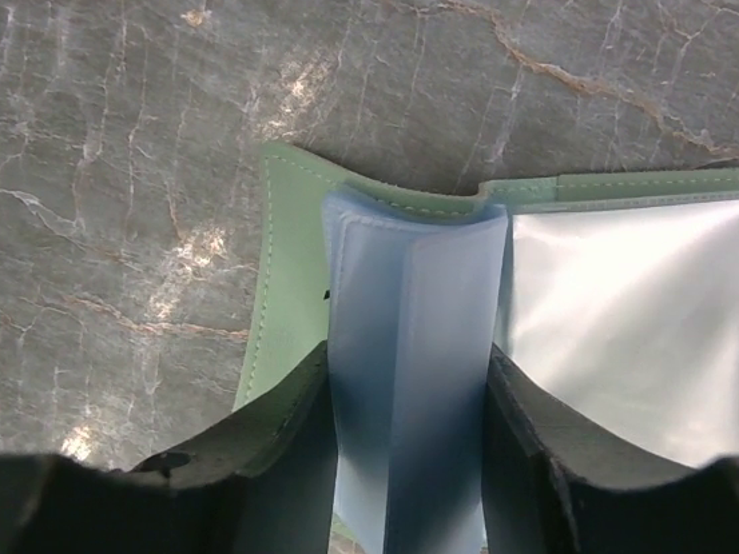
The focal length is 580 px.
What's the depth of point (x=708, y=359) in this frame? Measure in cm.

15 cm

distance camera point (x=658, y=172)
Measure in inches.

6 in

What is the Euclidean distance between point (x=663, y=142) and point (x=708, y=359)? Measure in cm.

6 cm

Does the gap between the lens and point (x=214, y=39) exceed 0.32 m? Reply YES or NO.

NO

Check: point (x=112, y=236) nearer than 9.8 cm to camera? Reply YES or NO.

NO

